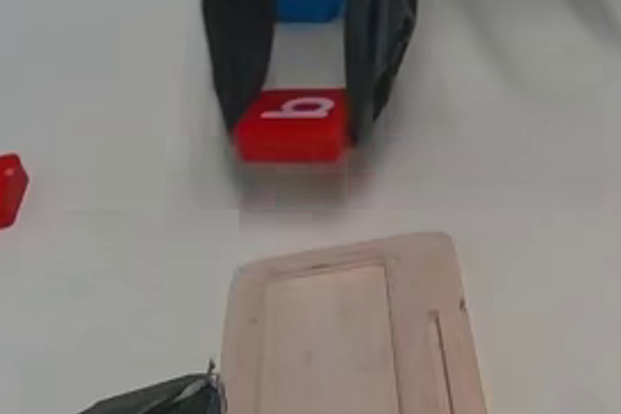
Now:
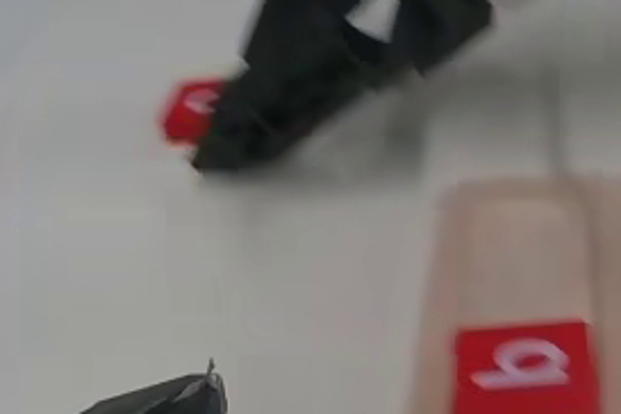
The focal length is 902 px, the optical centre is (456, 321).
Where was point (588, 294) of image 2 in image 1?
[390, 380]
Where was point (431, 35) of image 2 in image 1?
moved
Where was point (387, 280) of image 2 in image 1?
hidden
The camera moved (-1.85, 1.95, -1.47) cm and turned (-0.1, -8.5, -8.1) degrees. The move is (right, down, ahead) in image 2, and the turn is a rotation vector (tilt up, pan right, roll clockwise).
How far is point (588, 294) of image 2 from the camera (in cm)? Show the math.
Same point in image 1: (390, 380)
Lens distortion: small
Without the rotation = (390, 380) rotated by (0.1, 8.5, 8.1) degrees = (516, 378)
Disparity in y = 378 − 294 = 84 px
Pixels from centre = 378 − 321 = 57 px
Depth = (focal length × move down − pixels from centre × move ahead) ÷ disparity = (902 × 1.95 − 57 × (-1.47)) ÷ 84 = (1758.9 − (-83.79)) ÷ 84 = 1842.69 ÷ 84 = 21.9 cm
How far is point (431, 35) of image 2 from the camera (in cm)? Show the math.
Same point in image 1: it moved, so can't triangulate
Depth by eye ≈ 25.8 cm
